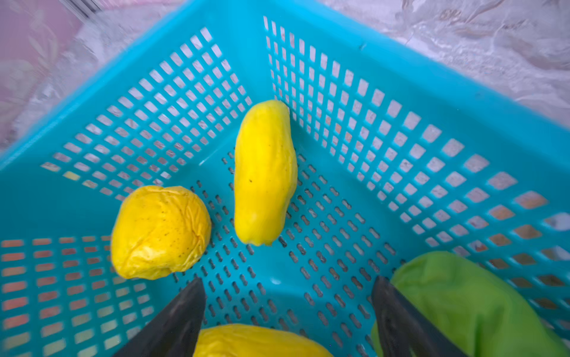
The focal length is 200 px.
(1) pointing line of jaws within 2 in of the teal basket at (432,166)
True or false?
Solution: false
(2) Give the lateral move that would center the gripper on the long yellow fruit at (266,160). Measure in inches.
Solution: Best guess: 0.5 in left.
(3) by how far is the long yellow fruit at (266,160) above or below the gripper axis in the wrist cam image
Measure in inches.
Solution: Go 1.1 in up.
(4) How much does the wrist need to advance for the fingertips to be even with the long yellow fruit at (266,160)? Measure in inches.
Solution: That'd be 3.0 in.
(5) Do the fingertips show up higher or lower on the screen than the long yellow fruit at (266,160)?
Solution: The fingertips are lower in the frame.
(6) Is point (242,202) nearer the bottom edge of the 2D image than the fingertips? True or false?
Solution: False.
